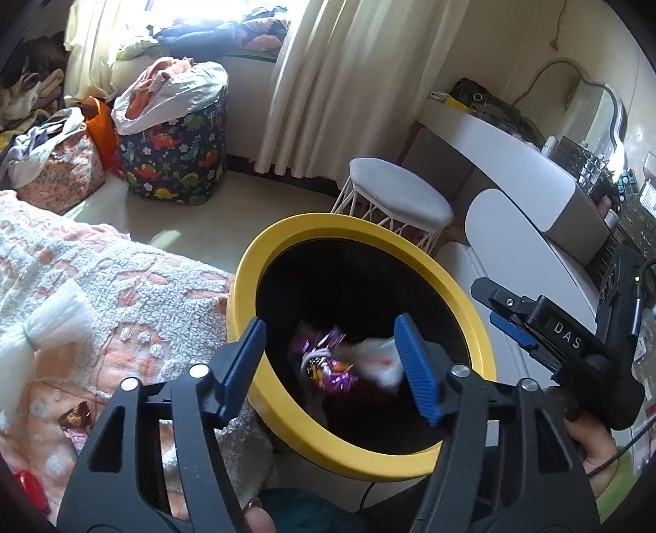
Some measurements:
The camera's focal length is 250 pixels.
the point at (x=357, y=156) depth value (m): 1.120
dinosaur-print hamper (x, y): (x=176, y=151)
pixel of the white dressing table: (x=512, y=163)
the pale floor at (x=230, y=213) depth (m): 1.046
